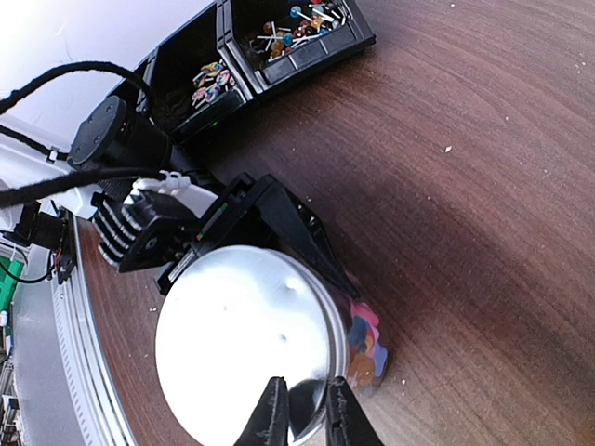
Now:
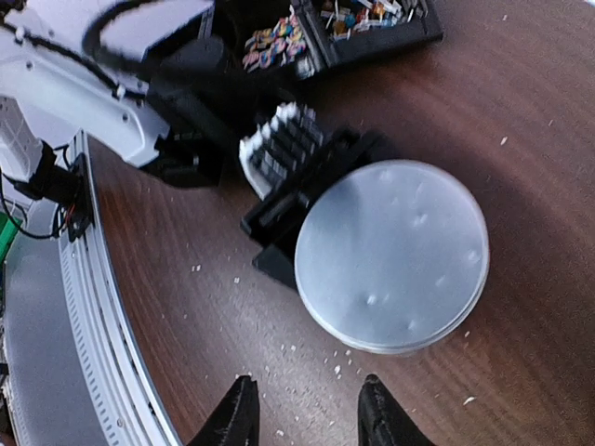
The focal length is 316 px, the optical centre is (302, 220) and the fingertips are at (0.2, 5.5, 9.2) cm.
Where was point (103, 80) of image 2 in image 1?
[36, 148]
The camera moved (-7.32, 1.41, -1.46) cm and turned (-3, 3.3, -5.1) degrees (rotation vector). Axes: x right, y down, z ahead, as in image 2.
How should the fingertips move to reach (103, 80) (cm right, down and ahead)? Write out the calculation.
Same point in image 1: (36, 148)
Lens distortion: too large to triangulate
Depth ≈ 19.5 cm
Right of the camera ≈ -15.5 cm
Down from the camera ≈ -11.0 cm
Offset = (right, down, depth) - fingertips = (-15.5, -11.0, 19.5) - (0.2, 5.5, 9.2) = (-15.7, -16.5, 10.3) cm
Would closing now pinch that exact spot? no
